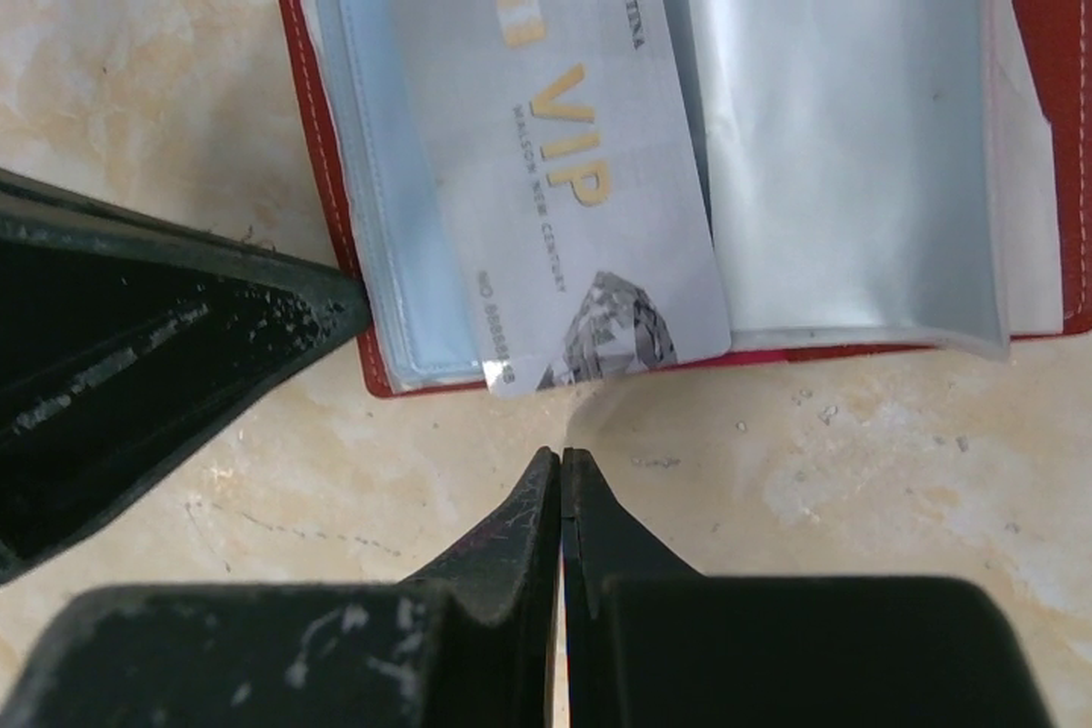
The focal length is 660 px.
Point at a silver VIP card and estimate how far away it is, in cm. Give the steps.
Location: (543, 90)
Edge pixels: (439, 202), (693, 149)
Apparent span = √((693 − 439)² + (202 − 149)²) = 259 px
True span ≈ 5.4 cm
Depth = focal length × true span ÷ apparent span = 660 × 5.4 ÷ 259 = 13.8 cm
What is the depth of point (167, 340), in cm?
12.3
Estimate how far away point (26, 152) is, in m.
0.175
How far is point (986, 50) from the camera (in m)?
0.097
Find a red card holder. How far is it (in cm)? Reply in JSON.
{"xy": [1076, 75], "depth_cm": 11.7}
